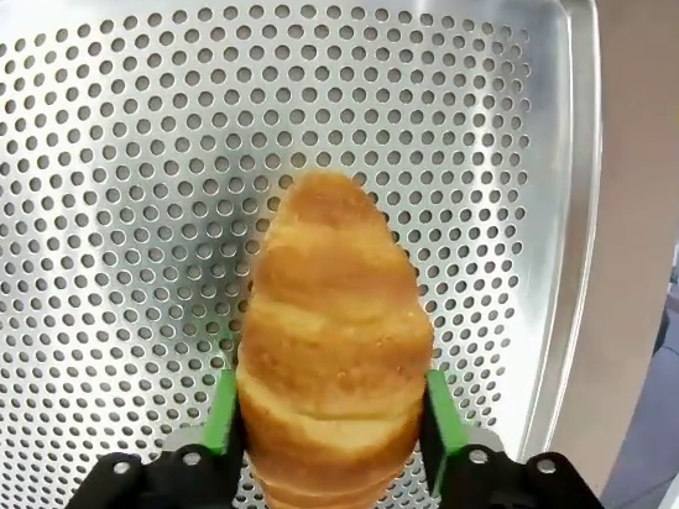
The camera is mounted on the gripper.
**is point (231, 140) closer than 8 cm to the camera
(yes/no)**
no

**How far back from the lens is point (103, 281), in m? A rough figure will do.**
Approximately 0.14 m.

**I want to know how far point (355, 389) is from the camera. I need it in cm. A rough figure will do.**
Close to 11 cm.

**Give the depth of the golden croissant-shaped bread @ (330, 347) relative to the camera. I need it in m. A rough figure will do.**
Depth: 0.11 m.

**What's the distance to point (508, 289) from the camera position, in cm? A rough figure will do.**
Roughly 17 cm.

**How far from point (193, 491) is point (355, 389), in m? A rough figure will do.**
Close to 0.05 m.

